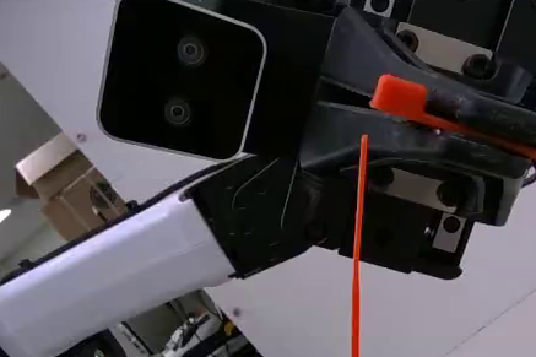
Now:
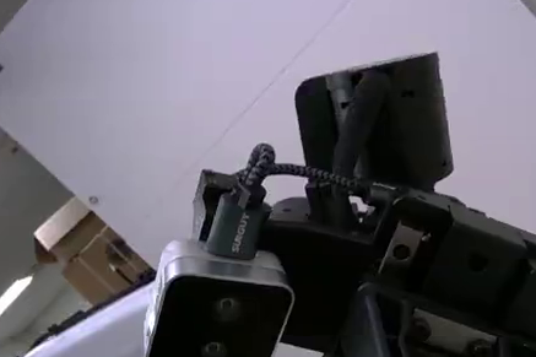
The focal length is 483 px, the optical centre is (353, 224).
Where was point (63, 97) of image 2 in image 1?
[58, 23]
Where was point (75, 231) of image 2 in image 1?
[59, 168]
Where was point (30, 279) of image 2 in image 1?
[8, 212]
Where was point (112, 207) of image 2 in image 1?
[100, 148]
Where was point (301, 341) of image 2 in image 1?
moved
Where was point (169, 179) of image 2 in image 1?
hidden
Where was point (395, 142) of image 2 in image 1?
moved
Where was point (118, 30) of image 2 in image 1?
out of view
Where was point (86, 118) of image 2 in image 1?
[81, 49]
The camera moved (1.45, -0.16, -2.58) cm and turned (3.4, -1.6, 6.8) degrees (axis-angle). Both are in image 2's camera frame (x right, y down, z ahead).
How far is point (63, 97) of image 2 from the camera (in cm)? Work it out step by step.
Same point in image 1: (58, 23)
Lens distortion: small
With the camera's turn undone = (58, 23) rotated by (-3.4, 1.6, -6.8) degrees = (63, 93)
Shift in y = 93 - 97 = -4 px, too small to triangulate
Depth by eye ≈ 81.8 cm
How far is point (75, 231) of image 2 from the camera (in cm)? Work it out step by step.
Same point in image 1: (59, 168)
Lens distortion: small
With the camera's turn undone = (59, 168) rotated by (-3.4, 1.6, -6.8) degrees = (75, 231)
Shift in x = 75 - 75 = 0 px, too small to triangulate
Depth by eye ≈ 260.6 cm
